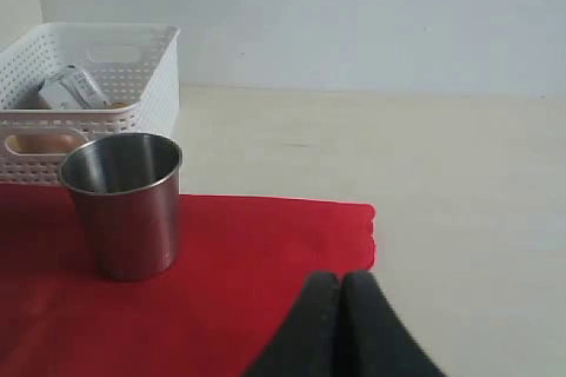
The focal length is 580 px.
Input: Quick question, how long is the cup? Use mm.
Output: The longest visible dimension of the cup is 101 millimeters.
